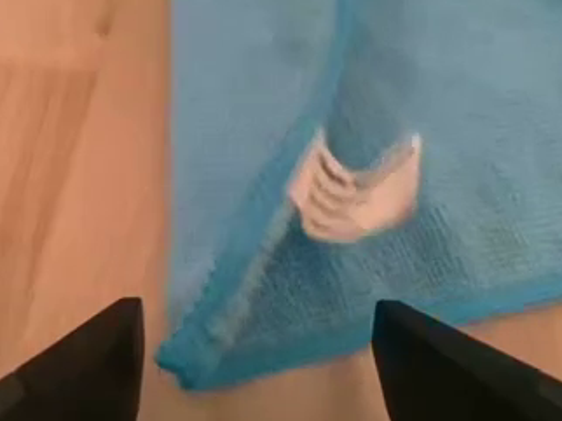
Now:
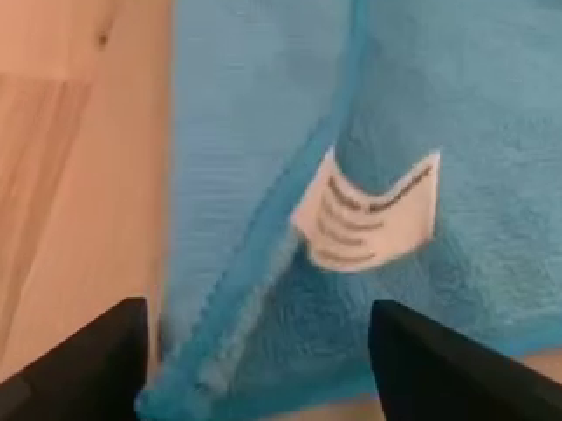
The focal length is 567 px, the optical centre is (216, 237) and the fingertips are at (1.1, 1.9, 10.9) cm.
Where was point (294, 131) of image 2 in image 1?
[284, 114]
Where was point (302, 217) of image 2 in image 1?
[296, 193]
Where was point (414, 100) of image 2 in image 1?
[400, 83]
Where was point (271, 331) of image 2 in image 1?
[269, 295]
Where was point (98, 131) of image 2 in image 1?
[105, 117]
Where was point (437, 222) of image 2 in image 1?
[421, 197]
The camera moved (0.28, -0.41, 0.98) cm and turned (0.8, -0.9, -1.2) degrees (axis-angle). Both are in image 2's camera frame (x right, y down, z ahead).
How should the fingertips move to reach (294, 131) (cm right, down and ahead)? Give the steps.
Match in image 1: (284, 114)
Lens distortion: small
With the camera's turn undone = (284, 114) rotated by (-0.8, 0.9, 1.2) degrees = (295, 124)
Shift in y = 124 - 131 = -7 px, too small to triangulate
Depth ≈ 13.1 cm
Right of the camera = (x - centre x) × depth / focal length = (294 - 216) × 13.1 / 567 = 1.8 cm
Down from the camera = (y - centre y) × depth / focal length = (131 - 237) × 13.1 / 567 = -2.4 cm
Offset = (right, down, depth) - fingertips = (1.8, -2.4, 13.1) - (1.1, 1.9, 10.9) = (0.7, -4.3, 2.2) cm
Between the fingers? no
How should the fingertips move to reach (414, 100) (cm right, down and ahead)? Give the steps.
Match in image 1: (400, 83)
Lens distortion: small
With the camera's turn undone = (400, 83) rotated by (-0.8, 0.9, 1.2) degrees = (412, 95)
Shift in y = 95 - 100 = -5 px, too small to triangulate
Depth ≈ 13.6 cm
Right of the camera = (x - centre x) × depth / focal length = (414 - 216) × 13.6 / 567 = 4.7 cm
Down from the camera = (y - centre y) × depth / focal length = (100 - 237) × 13.6 / 567 = -3.3 cm
Offset = (right, down, depth) - fingertips = (4.7, -3.3, 13.6) - (1.1, 1.9, 10.9) = (3.6, -5.2, 2.7) cm
Between the fingers? no
